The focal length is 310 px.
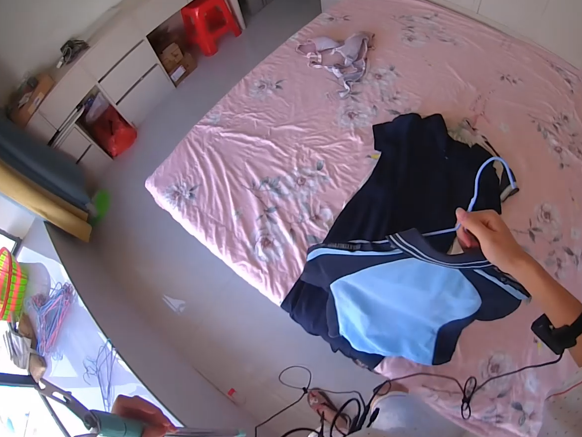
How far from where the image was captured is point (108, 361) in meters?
1.008

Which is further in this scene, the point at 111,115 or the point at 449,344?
the point at 111,115

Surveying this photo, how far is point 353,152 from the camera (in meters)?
1.071

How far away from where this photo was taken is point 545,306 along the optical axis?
298mm

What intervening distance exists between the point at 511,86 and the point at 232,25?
2.048 metres

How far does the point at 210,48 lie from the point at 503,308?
8.040ft

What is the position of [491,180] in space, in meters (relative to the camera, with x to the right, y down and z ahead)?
(0.700, -0.129, 0.906)

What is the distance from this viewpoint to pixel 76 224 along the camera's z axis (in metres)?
1.452

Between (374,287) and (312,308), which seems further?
(312,308)

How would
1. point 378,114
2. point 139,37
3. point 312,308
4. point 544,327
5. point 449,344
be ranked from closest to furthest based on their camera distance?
1. point 544,327
2. point 449,344
3. point 312,308
4. point 378,114
5. point 139,37

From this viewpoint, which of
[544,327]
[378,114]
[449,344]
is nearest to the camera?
[544,327]

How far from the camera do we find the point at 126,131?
73.24 inches

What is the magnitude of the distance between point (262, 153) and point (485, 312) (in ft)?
3.054

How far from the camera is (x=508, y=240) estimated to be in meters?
0.312

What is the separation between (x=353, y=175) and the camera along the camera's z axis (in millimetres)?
1049

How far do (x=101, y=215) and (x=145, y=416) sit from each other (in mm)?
1754

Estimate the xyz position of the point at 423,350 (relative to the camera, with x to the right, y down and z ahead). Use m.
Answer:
(0.355, 0.381, 0.747)

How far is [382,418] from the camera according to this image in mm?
571

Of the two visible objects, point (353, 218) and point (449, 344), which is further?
point (353, 218)

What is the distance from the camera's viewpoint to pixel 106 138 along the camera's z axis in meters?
1.788

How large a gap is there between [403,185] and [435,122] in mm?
312

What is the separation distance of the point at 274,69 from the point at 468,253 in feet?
4.049

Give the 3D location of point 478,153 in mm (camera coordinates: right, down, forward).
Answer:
(687, -237, 959)
